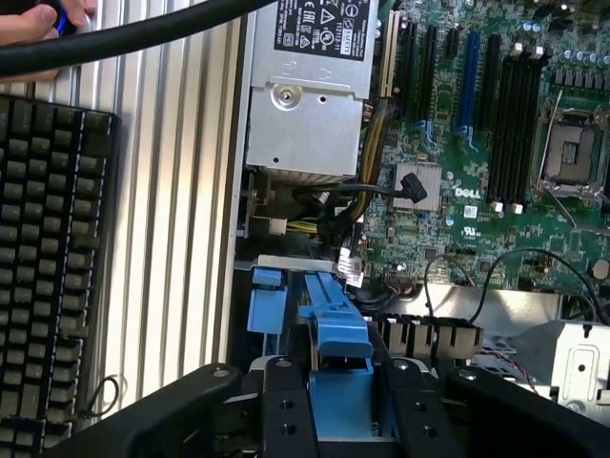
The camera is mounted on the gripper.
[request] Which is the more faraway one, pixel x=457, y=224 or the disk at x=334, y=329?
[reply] The farther one is pixel x=457, y=224.
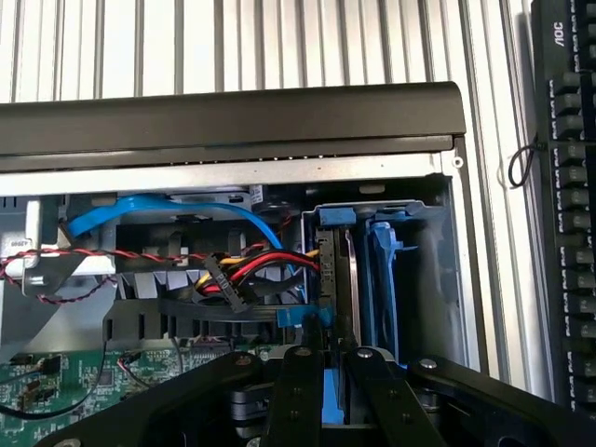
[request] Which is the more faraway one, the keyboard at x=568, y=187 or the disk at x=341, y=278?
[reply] The farther one is the keyboard.
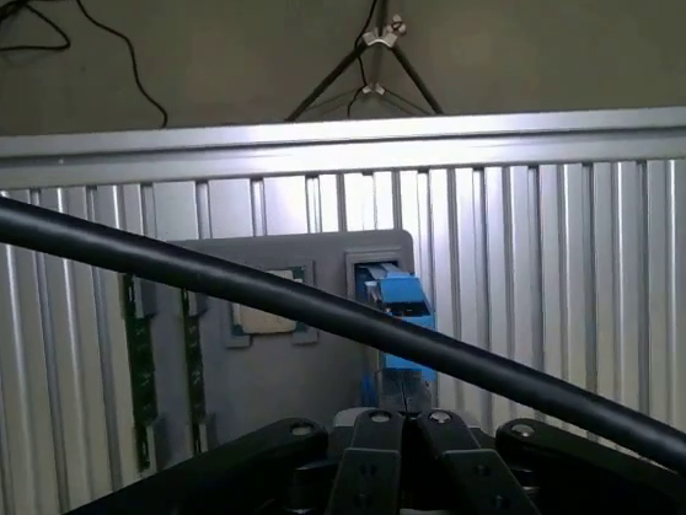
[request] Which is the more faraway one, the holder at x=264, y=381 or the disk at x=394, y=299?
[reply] The farther one is the holder.
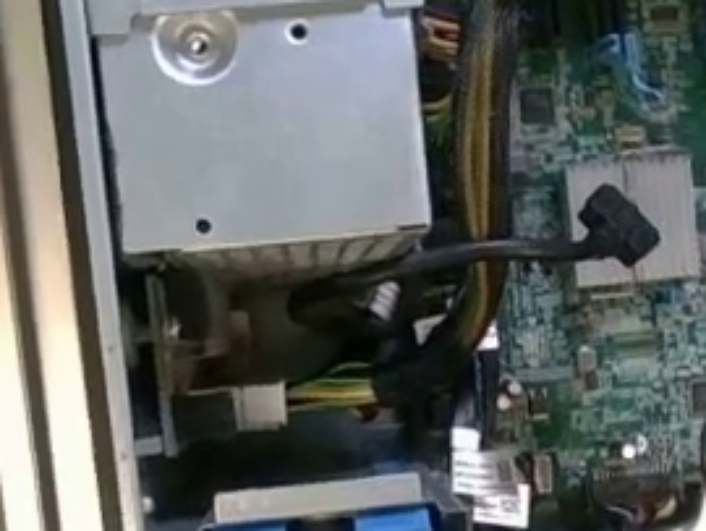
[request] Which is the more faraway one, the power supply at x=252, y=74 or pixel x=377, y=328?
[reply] The farther one is pixel x=377, y=328.
